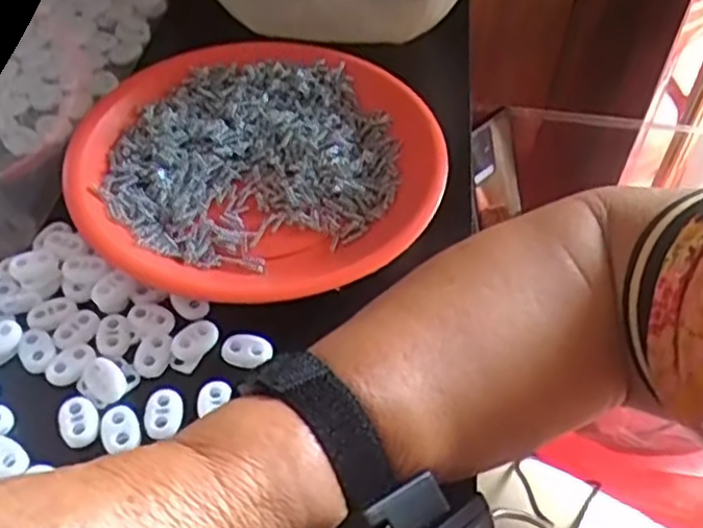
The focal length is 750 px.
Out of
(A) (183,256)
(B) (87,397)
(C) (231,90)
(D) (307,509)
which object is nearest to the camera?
(D) (307,509)

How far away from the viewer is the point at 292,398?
234mm

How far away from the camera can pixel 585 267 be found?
292 millimetres

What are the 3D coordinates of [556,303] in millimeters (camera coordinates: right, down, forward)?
(77, 15, 282)

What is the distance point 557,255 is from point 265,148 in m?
0.190

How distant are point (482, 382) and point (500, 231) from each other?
74mm

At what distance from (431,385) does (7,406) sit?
0.610 feet

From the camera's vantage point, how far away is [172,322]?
0.347 meters

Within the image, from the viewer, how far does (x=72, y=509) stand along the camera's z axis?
0.179 metres

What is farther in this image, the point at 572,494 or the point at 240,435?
the point at 572,494

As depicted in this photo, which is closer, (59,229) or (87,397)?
(87,397)

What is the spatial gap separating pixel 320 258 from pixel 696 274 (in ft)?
0.583

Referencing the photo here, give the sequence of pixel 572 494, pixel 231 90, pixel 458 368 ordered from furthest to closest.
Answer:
pixel 572 494, pixel 231 90, pixel 458 368

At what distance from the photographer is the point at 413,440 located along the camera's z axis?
245 mm

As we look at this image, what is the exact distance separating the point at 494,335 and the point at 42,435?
0.623 feet

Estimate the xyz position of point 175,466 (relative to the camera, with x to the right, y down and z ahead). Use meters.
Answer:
(-0.048, 0.056, 0.205)

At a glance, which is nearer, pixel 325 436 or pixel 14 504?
pixel 14 504

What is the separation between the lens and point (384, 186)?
40.3 centimetres

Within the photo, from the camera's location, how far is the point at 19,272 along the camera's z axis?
35.3 cm

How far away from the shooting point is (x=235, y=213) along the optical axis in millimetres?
393

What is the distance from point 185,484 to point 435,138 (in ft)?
0.833

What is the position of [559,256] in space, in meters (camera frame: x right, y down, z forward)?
(0.081, -0.003, 0.291)

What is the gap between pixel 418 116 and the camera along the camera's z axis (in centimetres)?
41.2
